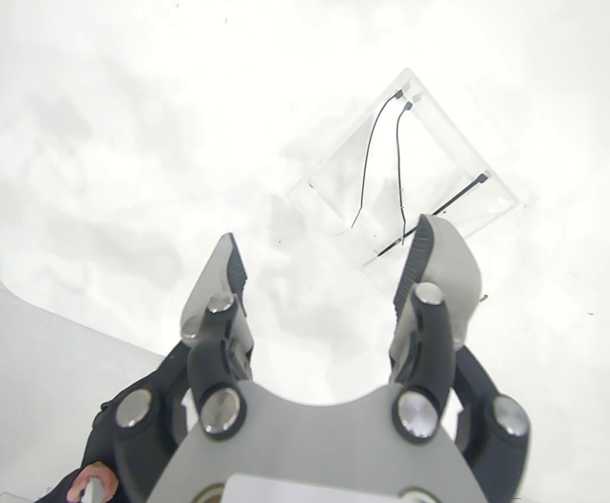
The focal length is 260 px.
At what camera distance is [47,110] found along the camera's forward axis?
0.210m

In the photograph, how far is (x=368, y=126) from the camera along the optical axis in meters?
0.161

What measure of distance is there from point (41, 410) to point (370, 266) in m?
2.811

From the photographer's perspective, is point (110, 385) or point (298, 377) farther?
point (110, 385)

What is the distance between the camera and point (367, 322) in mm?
233

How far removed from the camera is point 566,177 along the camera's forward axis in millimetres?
149

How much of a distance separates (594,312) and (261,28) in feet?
1.006

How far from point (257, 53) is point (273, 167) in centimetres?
7.2

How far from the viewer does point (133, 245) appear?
0.253 m

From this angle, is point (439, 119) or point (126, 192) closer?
point (439, 119)

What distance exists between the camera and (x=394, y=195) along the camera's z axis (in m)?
0.178

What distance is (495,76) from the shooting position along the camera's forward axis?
0.441 ft

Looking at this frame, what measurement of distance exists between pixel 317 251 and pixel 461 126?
0.436ft

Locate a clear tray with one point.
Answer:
(328, 171)

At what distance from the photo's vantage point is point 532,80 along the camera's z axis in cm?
13.1

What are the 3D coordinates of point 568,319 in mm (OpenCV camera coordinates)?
(202, 51, 189)

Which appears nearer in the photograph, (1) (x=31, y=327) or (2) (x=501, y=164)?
(2) (x=501, y=164)

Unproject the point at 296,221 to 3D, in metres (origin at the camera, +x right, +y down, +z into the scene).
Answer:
(-0.005, -0.025, 0.204)
